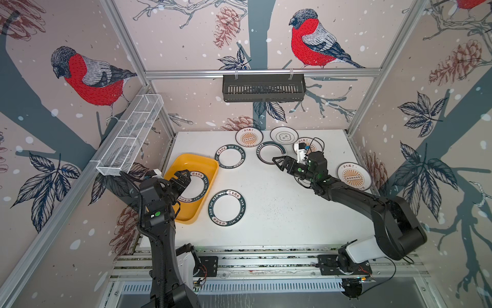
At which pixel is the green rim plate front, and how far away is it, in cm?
(226, 208), 89.7 cm
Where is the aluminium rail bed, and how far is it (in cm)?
(129, 261), 77.4 cm
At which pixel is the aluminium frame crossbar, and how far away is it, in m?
(151, 73), 0.931 m
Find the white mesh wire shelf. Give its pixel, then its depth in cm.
(131, 132), 80.2 cm
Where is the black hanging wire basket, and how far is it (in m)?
(239, 88), 1.076 m
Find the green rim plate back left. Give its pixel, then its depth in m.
(228, 156), 1.103 m
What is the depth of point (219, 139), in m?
1.225
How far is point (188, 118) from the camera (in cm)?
119.4
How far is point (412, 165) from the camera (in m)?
0.769
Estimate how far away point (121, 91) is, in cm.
81.8
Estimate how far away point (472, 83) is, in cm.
54.6
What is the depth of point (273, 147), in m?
1.143
